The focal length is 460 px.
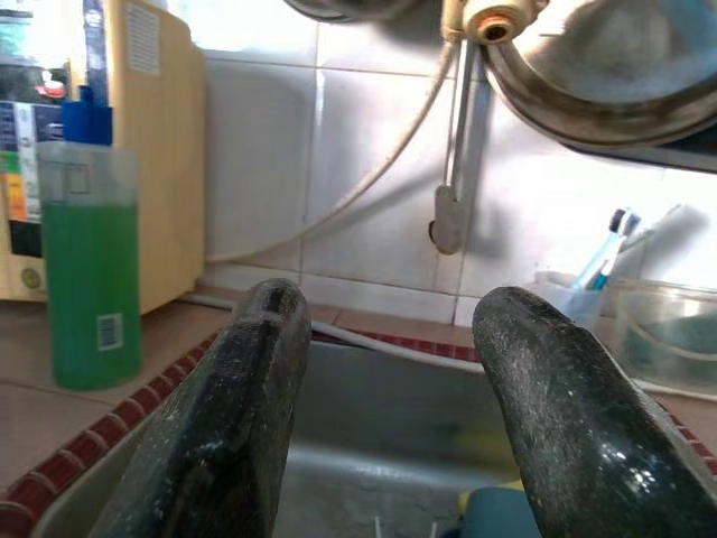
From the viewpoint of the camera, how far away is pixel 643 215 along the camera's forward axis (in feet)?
1.31

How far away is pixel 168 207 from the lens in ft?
1.39

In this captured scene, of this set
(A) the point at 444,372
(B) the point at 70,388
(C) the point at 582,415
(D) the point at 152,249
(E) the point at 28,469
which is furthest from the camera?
(A) the point at 444,372

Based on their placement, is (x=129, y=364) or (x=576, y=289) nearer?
(x=129, y=364)

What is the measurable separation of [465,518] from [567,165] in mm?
355

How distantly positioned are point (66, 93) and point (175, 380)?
0.24 metres

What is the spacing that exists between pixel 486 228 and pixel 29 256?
0.44 m

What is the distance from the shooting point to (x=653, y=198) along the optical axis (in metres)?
0.47

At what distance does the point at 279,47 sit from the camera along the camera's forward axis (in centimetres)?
49.3

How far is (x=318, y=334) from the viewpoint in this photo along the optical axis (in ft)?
1.55

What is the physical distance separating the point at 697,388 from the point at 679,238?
0.536ft

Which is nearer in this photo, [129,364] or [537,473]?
[537,473]

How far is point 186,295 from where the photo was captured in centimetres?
49.5

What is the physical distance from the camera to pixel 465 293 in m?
0.52

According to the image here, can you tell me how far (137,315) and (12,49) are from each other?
0.23 metres

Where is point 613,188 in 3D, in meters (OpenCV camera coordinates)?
(0.265, -0.082, 0.471)

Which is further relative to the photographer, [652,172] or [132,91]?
[652,172]

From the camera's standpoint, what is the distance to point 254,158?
0.52 m

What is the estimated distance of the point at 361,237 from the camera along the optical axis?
52.2cm

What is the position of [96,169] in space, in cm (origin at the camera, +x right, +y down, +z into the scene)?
(-16.9, -6.2, 28.6)

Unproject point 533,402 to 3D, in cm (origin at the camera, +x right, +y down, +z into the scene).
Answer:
(2.9, 2.3, 7.5)

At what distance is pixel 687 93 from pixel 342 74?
1.057 feet

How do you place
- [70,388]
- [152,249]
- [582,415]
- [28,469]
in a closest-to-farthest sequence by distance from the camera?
[582,415]
[28,469]
[70,388]
[152,249]
